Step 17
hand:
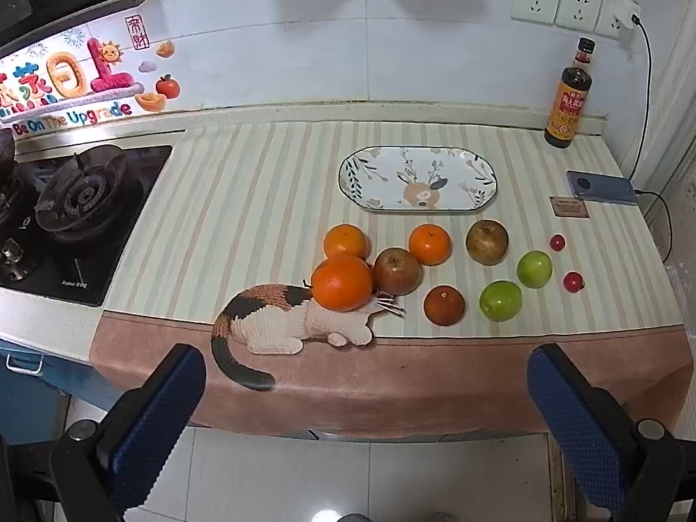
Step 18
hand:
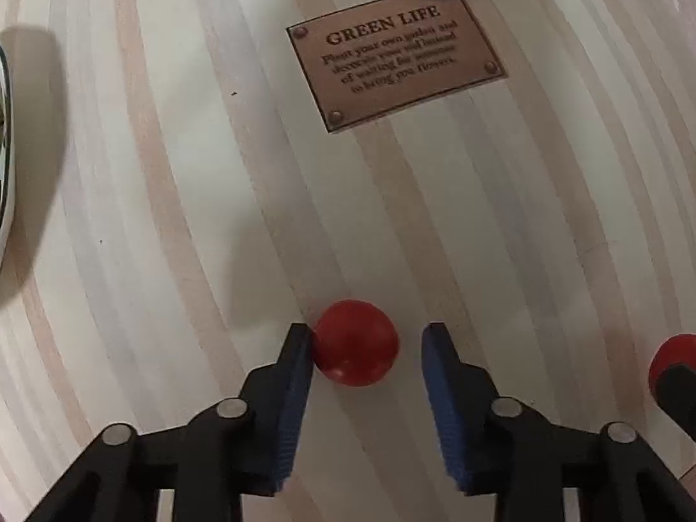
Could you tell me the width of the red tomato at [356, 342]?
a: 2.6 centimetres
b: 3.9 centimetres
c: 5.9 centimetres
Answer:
a: 2.6 centimetres
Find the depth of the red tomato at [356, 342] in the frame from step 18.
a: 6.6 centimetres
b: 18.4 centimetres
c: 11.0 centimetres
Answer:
c: 11.0 centimetres
